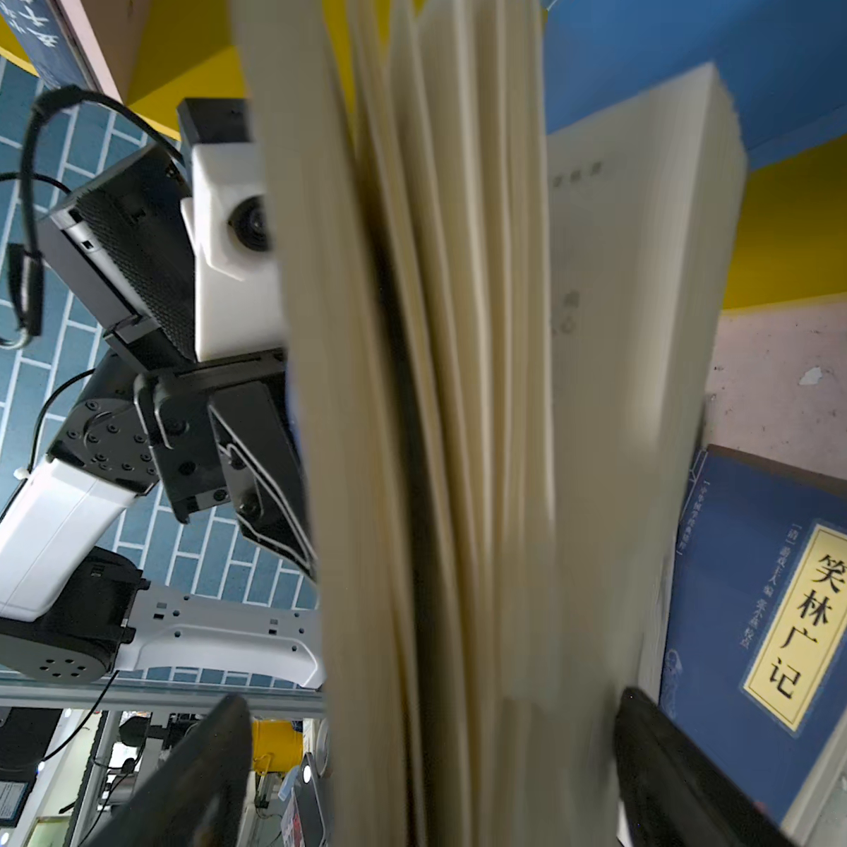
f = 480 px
Operator: Find the left/right offset of the yellow title label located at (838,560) relative to the tips of the gripper. Measure in centimetres. Tell me briefly.
Robot: Approximately 20.4 cm right.
Operator: The yellow title label: still ahead of the fingertips after they advance 5 cm in the direction they face? Reply YES or NO.
Robot: YES
